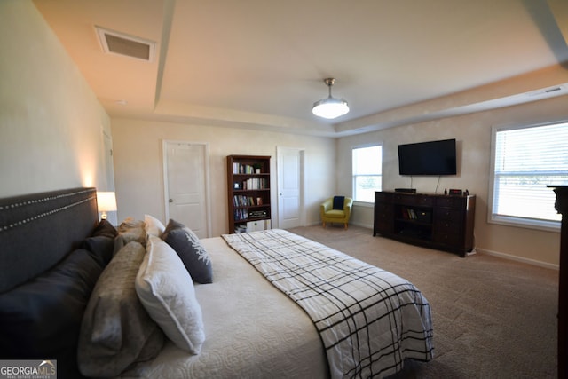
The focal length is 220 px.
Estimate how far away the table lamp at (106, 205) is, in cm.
246.9
